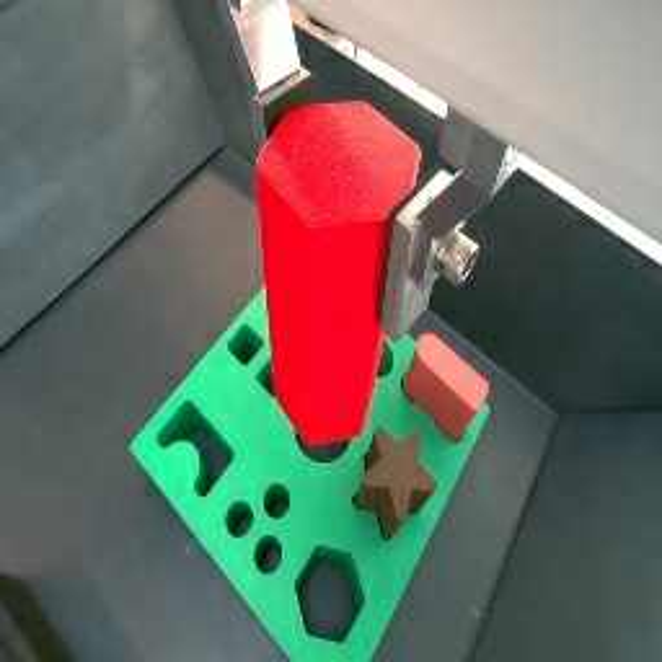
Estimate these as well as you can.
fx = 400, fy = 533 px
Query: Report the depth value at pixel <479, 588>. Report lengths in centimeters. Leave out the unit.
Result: 35.7
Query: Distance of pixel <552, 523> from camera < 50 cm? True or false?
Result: true
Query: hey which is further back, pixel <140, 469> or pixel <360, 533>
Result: pixel <140, 469>
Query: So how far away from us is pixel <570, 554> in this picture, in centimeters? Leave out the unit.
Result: 33.2
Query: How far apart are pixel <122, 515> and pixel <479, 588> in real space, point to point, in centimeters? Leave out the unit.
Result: 32.6
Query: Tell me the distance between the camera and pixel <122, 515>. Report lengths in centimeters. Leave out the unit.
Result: 36.6
